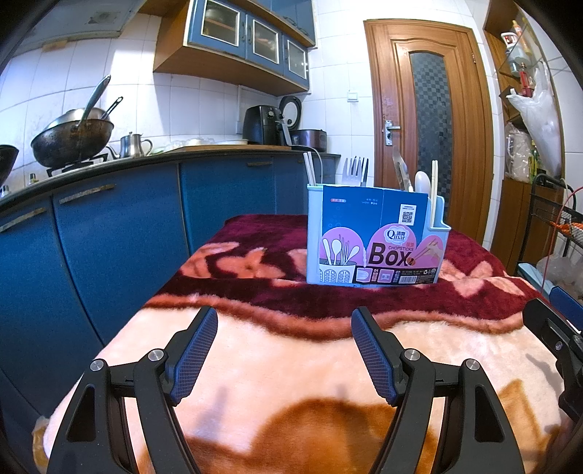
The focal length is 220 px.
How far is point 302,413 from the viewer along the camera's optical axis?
0.117 meters

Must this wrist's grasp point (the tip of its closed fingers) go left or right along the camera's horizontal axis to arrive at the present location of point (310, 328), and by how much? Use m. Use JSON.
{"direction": "right", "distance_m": 0.022}

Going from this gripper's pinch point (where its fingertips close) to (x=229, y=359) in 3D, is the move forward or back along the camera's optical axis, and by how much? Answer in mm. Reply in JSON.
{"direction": "forward", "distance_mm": 31}

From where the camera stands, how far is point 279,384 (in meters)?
0.141

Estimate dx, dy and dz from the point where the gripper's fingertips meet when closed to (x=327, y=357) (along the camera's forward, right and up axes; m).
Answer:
(0.032, 0.033, -0.051)

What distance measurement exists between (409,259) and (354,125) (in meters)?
1.483

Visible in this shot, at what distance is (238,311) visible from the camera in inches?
8.60

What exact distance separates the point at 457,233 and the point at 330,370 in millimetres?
479

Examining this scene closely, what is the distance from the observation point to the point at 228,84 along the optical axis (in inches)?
45.25

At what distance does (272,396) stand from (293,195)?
106.9 centimetres

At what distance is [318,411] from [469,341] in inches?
6.18

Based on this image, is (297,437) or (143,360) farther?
(297,437)

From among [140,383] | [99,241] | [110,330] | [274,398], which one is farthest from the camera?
[110,330]

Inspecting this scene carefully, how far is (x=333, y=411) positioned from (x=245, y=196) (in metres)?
0.807

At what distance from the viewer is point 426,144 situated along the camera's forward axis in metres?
1.147

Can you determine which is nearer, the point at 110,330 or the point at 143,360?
the point at 143,360

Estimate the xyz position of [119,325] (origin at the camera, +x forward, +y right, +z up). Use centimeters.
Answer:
(48.4, -47.6, -21.8)

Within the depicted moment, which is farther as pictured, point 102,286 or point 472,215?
point 472,215

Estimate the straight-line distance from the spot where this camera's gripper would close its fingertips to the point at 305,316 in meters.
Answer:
0.085

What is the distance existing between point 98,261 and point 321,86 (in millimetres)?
1749

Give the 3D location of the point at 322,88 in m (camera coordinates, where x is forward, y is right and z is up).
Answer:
(1.372, 0.270, 1.218)

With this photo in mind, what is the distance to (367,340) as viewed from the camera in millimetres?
91

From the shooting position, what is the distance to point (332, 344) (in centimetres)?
17.5

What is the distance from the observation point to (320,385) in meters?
0.138

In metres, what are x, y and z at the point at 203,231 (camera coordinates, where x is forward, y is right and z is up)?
(0.702, -0.272, 0.058)

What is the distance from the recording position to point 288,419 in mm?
114

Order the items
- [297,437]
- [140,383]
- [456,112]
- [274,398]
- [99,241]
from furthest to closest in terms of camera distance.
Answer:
[456,112], [99,241], [274,398], [297,437], [140,383]
